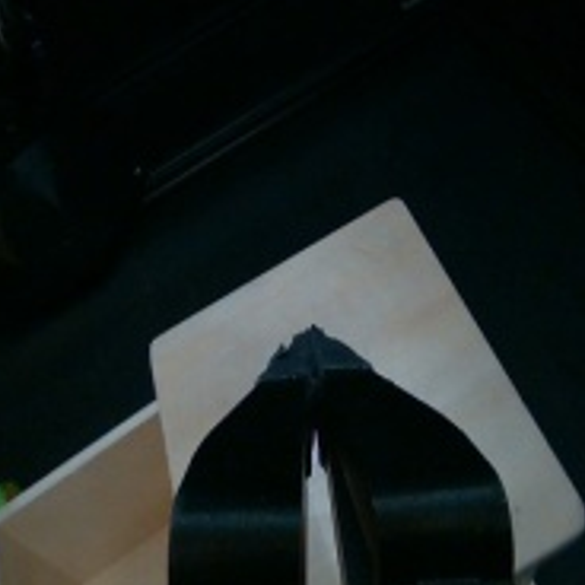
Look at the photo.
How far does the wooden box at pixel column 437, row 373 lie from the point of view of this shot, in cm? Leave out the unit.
22.5
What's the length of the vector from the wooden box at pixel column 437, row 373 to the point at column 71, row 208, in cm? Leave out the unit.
34.6
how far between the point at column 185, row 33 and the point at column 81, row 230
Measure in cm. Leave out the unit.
27.8
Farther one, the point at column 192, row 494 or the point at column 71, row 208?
point at column 71, row 208
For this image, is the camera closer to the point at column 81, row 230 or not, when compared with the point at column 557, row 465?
no
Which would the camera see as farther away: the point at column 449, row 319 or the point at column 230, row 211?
point at column 230, row 211
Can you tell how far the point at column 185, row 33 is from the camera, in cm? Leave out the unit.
62.4
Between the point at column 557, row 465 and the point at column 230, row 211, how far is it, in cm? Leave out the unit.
33.7
